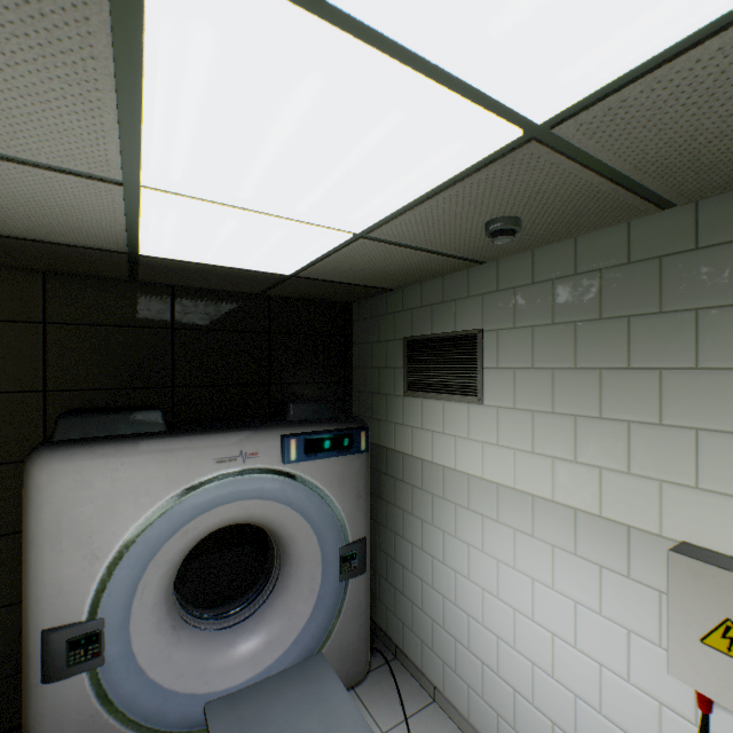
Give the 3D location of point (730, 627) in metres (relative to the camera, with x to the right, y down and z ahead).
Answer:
(1.32, 0.95, 1.33)

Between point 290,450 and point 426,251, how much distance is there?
5.26ft

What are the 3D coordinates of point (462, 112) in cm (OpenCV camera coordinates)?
(26, -68, 99)

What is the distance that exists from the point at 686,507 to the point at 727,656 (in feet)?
1.68

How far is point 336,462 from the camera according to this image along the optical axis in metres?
2.82

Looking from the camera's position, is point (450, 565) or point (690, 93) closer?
point (690, 93)

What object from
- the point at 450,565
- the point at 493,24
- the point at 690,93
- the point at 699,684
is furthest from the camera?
the point at 450,565

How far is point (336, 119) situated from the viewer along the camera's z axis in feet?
3.32

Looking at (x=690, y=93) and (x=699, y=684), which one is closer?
(x=690, y=93)

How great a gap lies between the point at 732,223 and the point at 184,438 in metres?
2.91

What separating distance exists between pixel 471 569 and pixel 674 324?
197 cm

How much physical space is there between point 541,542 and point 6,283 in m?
3.85

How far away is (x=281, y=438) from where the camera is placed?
2590 mm

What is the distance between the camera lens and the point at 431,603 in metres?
2.92

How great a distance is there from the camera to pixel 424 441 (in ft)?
9.81

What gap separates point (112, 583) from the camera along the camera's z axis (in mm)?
2037

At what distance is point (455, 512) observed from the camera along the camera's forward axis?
8.86ft

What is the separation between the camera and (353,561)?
112 inches

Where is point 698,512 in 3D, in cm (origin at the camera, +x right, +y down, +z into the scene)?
(139, 61, 153)

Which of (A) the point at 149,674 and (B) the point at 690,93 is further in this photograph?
(A) the point at 149,674

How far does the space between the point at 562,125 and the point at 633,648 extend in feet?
7.37

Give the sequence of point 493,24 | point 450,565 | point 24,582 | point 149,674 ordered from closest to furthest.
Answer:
point 493,24
point 24,582
point 149,674
point 450,565

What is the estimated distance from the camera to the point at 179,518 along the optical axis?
2.22 m
